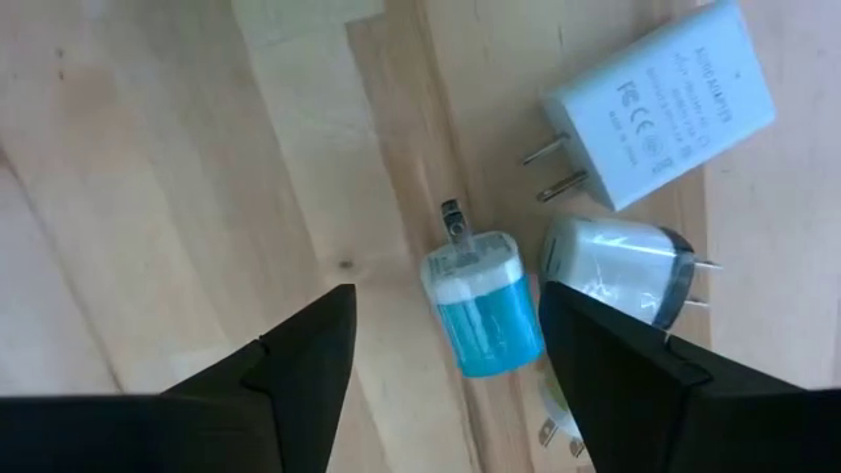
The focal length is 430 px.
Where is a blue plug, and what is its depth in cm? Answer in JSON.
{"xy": [485, 301], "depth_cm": 12.0}
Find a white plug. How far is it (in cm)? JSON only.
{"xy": [653, 103], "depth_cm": 10.8}
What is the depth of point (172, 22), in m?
0.13
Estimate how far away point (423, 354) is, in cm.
16.0
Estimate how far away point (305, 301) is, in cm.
15.4
